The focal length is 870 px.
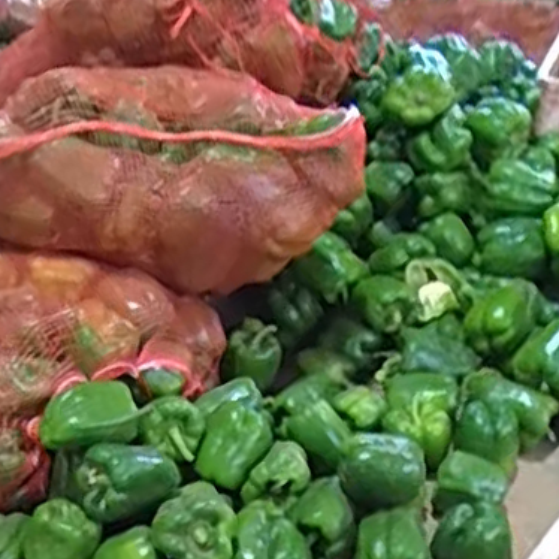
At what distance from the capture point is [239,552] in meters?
0.883

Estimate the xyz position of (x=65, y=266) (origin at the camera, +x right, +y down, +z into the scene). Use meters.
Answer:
(-0.267, -0.016, 1.071)

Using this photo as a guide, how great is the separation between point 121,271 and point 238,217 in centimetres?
16.8

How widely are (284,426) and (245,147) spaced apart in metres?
0.347

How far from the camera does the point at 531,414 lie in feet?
3.601

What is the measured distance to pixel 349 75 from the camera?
151.4 centimetres

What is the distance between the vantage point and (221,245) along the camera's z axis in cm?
109.3

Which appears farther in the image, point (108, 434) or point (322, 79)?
point (322, 79)

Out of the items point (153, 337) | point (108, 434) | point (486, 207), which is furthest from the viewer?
point (486, 207)

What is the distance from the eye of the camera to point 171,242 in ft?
3.501

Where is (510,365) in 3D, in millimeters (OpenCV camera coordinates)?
(313, 119, 1206)

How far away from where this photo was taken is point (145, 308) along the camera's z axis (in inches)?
41.84

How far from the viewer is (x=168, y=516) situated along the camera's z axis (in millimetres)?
882

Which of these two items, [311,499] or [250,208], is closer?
[311,499]

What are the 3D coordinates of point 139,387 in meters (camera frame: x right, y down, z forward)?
(-0.175, 0.135, 1.068)

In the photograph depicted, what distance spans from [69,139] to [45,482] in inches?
16.39

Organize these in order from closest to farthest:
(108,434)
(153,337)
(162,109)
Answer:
(108,434), (153,337), (162,109)

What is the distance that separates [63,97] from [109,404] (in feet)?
1.322

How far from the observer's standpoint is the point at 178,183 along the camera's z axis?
3.434ft

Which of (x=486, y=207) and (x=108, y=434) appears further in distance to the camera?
(x=486, y=207)

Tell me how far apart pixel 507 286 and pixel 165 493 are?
61.8cm

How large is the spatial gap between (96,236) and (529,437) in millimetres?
594

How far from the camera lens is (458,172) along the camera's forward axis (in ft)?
4.719
